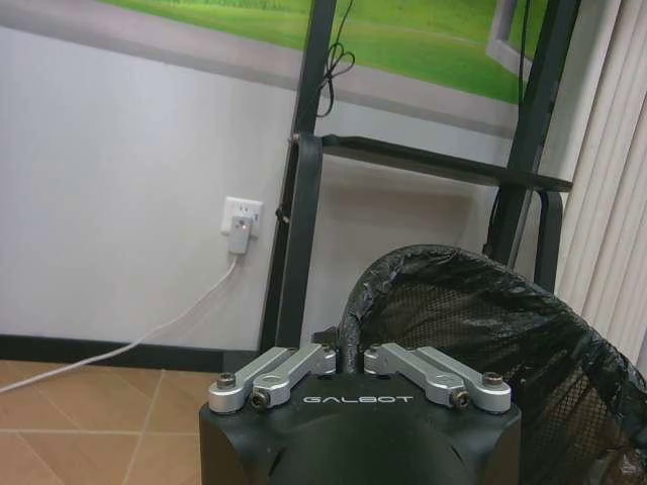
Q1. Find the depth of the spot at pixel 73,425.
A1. Roughly 709 mm.

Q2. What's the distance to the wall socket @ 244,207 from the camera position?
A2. Around 900 mm.

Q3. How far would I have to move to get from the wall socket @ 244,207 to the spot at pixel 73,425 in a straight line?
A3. Somewhere around 531 mm.

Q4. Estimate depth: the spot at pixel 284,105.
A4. The spot at pixel 284,105 sits about 879 mm away.

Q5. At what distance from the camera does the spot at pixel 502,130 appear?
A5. I'd say 1001 mm.

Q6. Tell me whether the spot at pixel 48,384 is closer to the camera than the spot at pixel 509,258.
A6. Yep

